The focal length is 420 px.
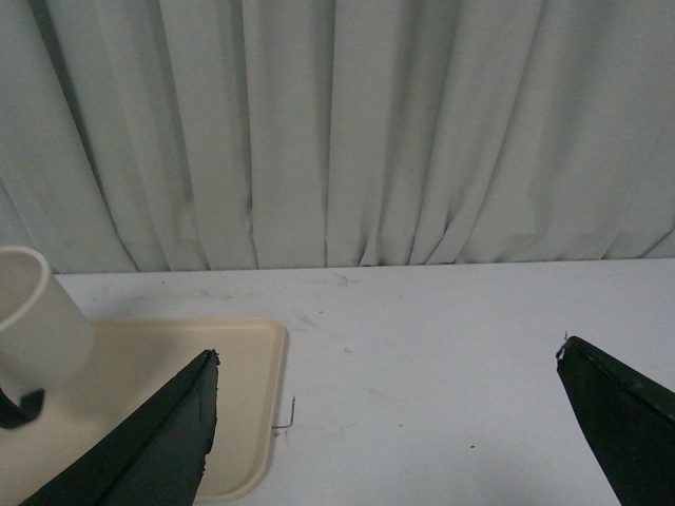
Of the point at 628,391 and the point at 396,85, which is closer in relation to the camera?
the point at 628,391

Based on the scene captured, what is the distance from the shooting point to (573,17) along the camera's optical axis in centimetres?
43.0

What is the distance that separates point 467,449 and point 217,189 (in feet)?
1.305

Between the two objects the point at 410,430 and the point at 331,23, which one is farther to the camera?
the point at 331,23

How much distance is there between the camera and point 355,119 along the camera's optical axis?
0.464 m

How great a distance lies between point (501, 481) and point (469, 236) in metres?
0.330

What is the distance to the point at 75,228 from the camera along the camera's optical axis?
1.822 ft

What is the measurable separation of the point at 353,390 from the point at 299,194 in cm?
24.7

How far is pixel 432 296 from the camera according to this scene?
0.569m

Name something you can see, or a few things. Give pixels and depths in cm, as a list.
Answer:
- plate [248,364]: 46.1 cm
- mug [32,328]: 28.8 cm

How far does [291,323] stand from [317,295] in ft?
0.212

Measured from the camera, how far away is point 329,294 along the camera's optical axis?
573mm

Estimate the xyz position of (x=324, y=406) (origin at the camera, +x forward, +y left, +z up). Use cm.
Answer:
(41.3, 1.3, -14.6)

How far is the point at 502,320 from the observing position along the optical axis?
526 millimetres

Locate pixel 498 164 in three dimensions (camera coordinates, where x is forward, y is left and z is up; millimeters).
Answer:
(520, -199, 116)

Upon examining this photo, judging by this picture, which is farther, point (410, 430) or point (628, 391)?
point (410, 430)

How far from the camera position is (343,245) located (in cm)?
59.1

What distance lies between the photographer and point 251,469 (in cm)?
35.5
